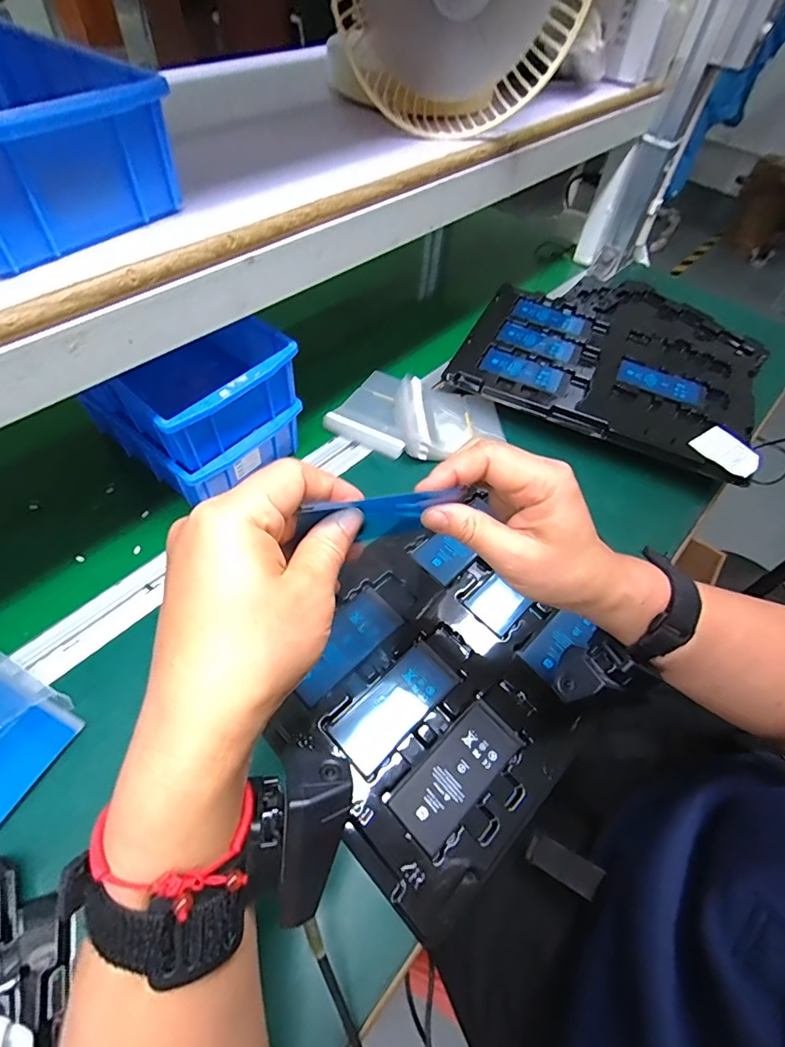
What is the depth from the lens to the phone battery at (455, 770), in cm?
33.5
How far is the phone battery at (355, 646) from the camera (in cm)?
38.0
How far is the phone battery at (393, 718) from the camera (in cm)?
35.8
